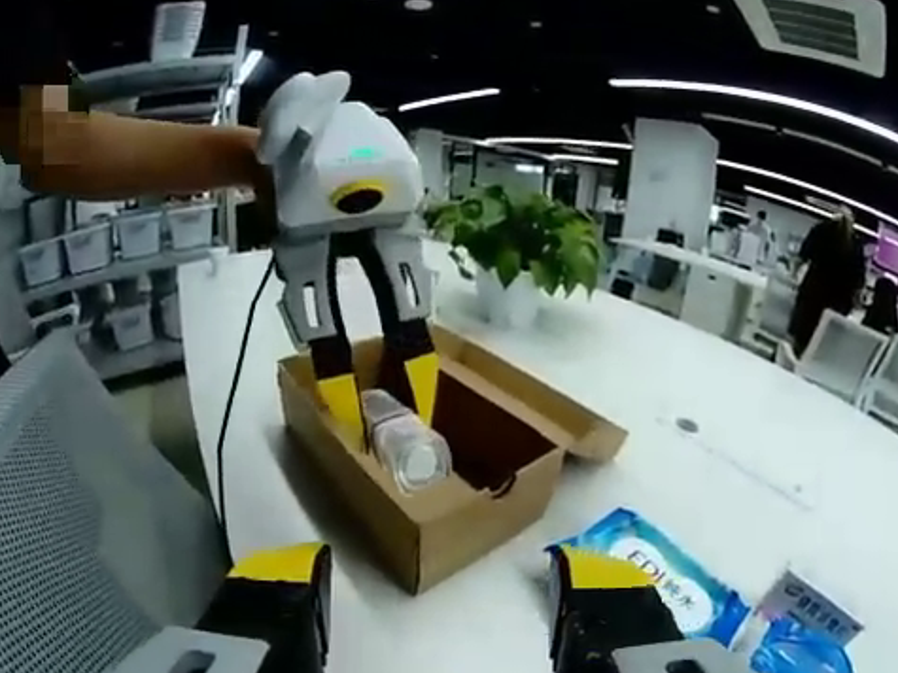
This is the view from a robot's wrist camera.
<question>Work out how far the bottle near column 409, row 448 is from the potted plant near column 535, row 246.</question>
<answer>0.652 meters</answer>
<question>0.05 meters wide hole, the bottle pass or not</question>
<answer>Yep</answer>
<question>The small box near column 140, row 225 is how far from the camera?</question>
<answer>1.696 meters</answer>
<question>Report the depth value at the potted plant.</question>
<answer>0.738 meters</answer>
